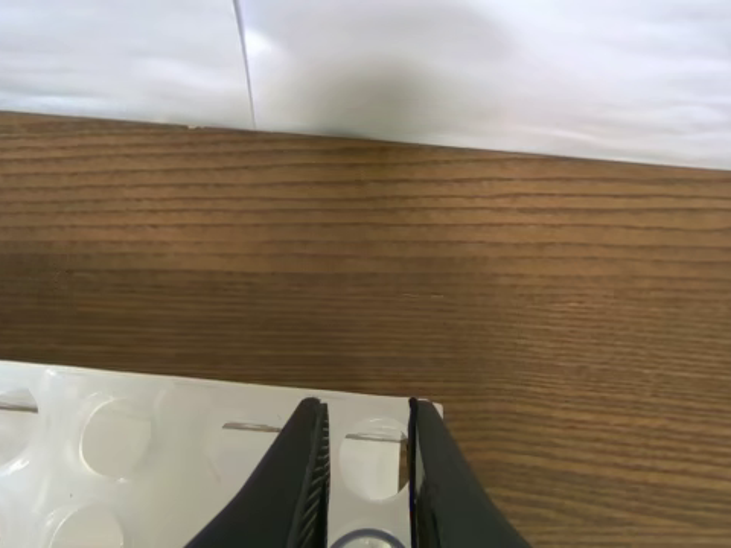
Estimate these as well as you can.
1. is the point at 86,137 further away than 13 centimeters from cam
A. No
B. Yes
B. Yes
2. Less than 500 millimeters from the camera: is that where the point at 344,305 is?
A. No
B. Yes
B. Yes
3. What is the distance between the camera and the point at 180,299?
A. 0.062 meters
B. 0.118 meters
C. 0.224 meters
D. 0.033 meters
C. 0.224 meters
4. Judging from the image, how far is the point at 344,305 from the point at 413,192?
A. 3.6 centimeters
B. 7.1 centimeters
B. 7.1 centimeters
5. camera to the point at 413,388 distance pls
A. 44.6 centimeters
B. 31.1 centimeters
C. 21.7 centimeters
C. 21.7 centimeters
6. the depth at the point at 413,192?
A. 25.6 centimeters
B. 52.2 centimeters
A. 25.6 centimeters
